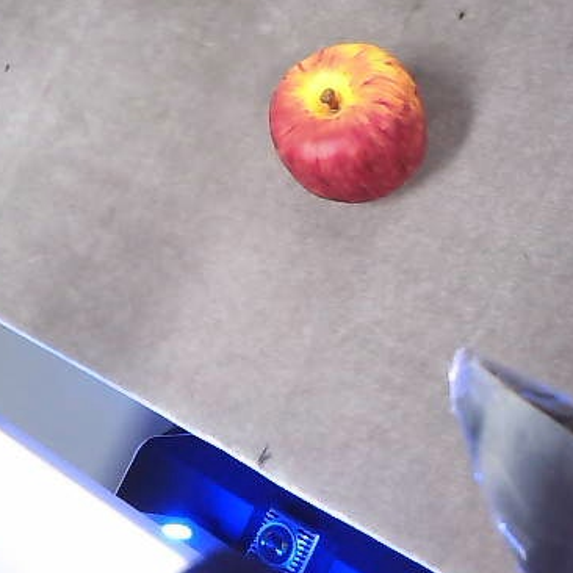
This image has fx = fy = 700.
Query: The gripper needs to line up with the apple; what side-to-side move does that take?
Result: right by 5.9 cm
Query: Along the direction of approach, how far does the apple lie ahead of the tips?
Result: 19.2 cm
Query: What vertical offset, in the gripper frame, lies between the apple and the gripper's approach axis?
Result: up by 0.6 cm
